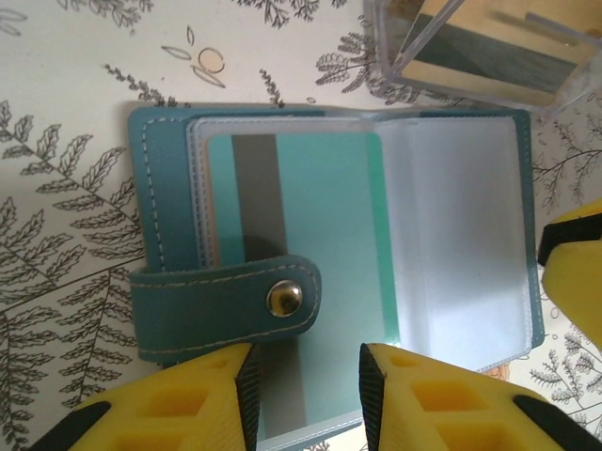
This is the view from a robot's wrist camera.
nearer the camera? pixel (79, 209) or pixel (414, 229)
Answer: Pixel (79, 209)
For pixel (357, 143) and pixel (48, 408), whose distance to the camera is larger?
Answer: Pixel (357, 143)
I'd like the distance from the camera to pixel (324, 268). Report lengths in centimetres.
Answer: 11.0 cm
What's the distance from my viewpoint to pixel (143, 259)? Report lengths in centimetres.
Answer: 9.7 cm
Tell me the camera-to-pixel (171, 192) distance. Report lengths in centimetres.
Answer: 9.4 cm
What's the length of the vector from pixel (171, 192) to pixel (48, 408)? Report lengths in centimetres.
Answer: 5.9 cm
